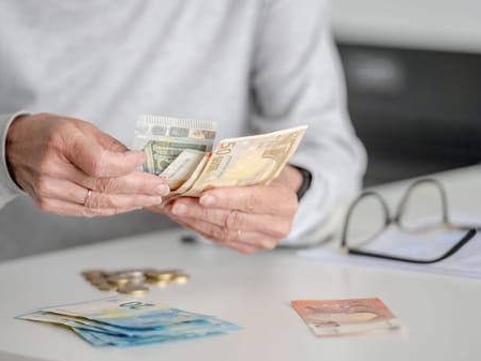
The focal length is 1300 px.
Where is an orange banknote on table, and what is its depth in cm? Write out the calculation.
Position in the image: (346, 316)
Opposite edges: (296, 311), (399, 319)
Apparent span = √((399 - 296)² + (319 - 311)²) = 103 px
True span ≈ 8.0 cm
Depth = focal length × true span / apparent span = 1300 × 8.0 / 103 = 101.0 cm
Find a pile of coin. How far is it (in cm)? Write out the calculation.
Position in the image: (133, 280)
Opposite edges: (87, 280), (189, 277)
Apparent span = √((189 - 87)² + (280 - 277)²) = 102 px
True span ≈ 8.7 cm
Depth = focal length × true span / apparent span = 1300 × 8.7 / 102 = 110.9 cm
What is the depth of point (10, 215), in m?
1.40
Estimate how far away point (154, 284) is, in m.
1.10
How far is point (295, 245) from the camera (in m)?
1.26
